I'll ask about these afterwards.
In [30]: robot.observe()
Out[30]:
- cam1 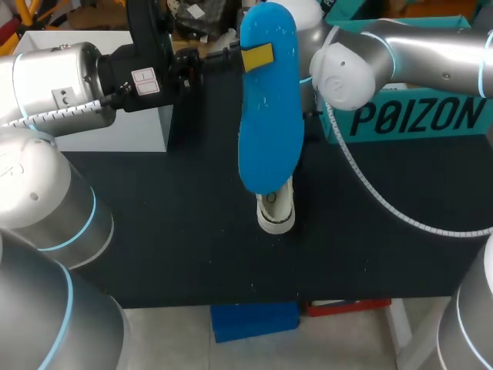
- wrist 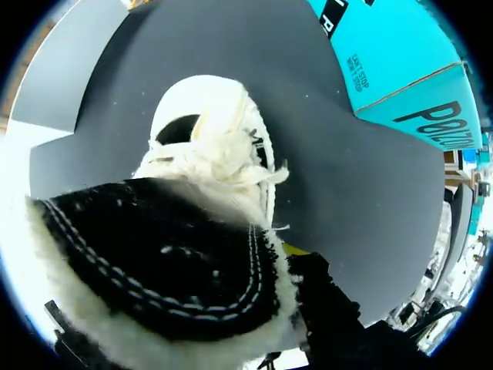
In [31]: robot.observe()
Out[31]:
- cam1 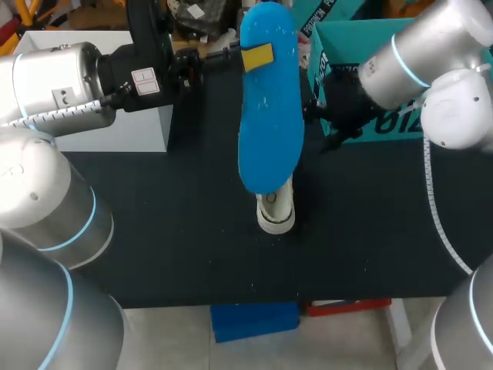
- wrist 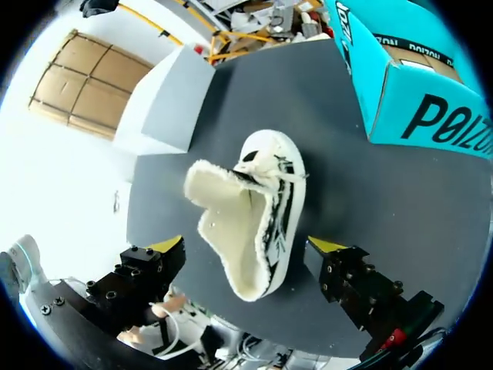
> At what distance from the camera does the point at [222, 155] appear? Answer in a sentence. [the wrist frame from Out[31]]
The estimated depth of the point at [222, 155] from the camera is 0.332 m.
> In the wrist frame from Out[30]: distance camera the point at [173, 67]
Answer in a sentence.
The distance from the camera to the point at [173, 67] is 0.141 m.
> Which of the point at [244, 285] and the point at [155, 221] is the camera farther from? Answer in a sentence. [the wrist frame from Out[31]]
When the point at [244, 285] and the point at [155, 221] are compared by camera distance, the farther is the point at [155, 221].
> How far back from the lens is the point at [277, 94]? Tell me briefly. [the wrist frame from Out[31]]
The depth of the point at [277, 94] is 0.289 m.
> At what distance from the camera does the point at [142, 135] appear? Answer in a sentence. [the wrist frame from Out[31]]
In camera coordinates, the point at [142, 135] has a depth of 0.298 m.
